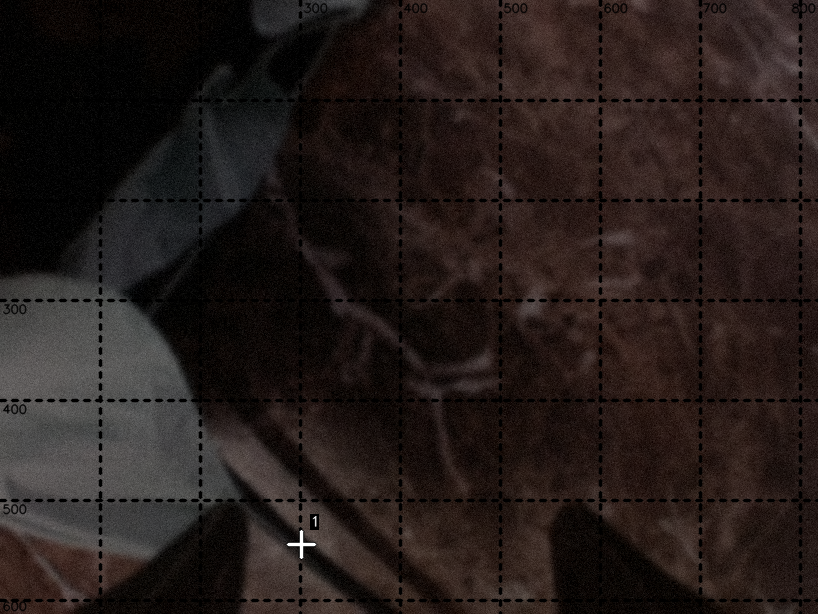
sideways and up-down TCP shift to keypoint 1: 39 mm left and 66 mm down.
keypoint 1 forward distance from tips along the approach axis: 38 mm.
